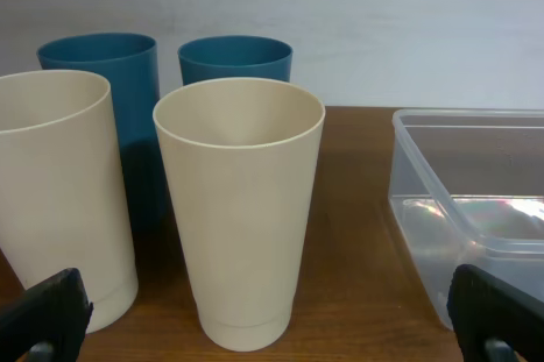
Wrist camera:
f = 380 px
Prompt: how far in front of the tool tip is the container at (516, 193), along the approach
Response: approximately 0.28 metres

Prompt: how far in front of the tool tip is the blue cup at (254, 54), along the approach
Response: approximately 0.27 metres

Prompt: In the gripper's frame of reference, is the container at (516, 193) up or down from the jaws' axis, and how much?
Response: 0.15 metres down

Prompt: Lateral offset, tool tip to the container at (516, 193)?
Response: 0.27 metres right

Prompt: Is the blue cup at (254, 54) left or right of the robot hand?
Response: left

